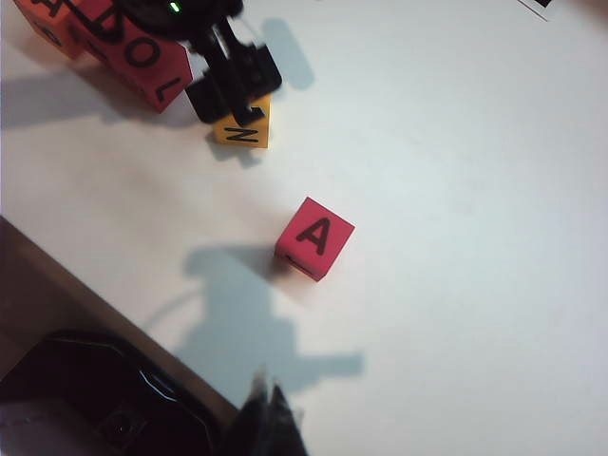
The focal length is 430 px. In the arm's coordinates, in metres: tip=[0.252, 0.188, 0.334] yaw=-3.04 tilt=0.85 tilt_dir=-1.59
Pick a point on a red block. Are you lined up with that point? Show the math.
Red block: pixel (153, 66)
Going straight down, the gripper lands at: (257, 365)
Gap right in the image ≈ -0.107 m
Gap up in the image ≈ 0.256 m
Image right, in the arm's axes = (cos(yaw), sin(yaw)) = (cos(-3.04), sin(-3.04)) = (-0.995, -0.101)
Image up, in the arm's axes = (-sin(yaw), cos(yaw)) = (0.101, -0.995)
Move = gap right × image right + gap up × image up = -0.107 × (-0.995, -0.101) + 0.256 × (0.101, -0.995) = (0.132, -0.244) m
New position = tip + move = (0.252, 0.188) + (0.132, -0.244) = (0.384, -0.056) m
Length of the move = √(0.132² + (-0.244)²) = 0.277 m
Lined up (within 0.02 m)? 0.277 ≥ 0.02, so no
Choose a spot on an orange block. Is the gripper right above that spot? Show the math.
Orange block: pixel (47, 16)
Going straight down, the gripper lands at: (257, 365)
Gap right in the image ≈ -0.204 m
Gap up in the image ≈ 0.296 m
Image right, in the arm's axes = (cos(yaw), sin(yaw)) = (cos(-3.04), sin(-3.04)) = (-0.995, -0.101)
Image up, in the arm's axes = (-sin(yaw), cos(yaw)) = (0.101, -0.995)
Move = gap right × image right + gap up × image up = -0.204 × (-0.995, -0.101) + 0.296 × (0.101, -0.995) = (0.233, -0.274) m
New position = tip + move = (0.252, 0.188) + (0.233, -0.274) = (0.485, -0.086) m
Length of the move = √(0.233² + (-0.274)²) = 0.360 m
Lined up (within 0.02 m)? 0.360 ≥ 0.02, so no
